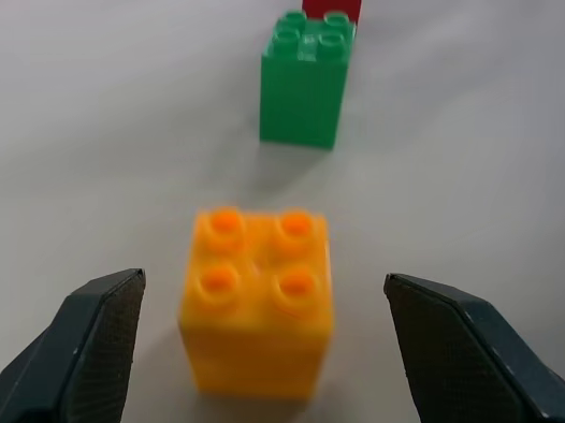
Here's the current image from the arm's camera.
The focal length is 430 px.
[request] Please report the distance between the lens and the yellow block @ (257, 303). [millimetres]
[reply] Around 85 millimetres.
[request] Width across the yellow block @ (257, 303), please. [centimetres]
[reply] Around 2.9 centimetres.
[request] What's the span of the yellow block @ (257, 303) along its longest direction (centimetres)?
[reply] Around 4.5 centimetres.
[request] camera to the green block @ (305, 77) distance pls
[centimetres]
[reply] Around 14.8 centimetres.
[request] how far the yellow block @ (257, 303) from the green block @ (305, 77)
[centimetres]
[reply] Around 9.8 centimetres.
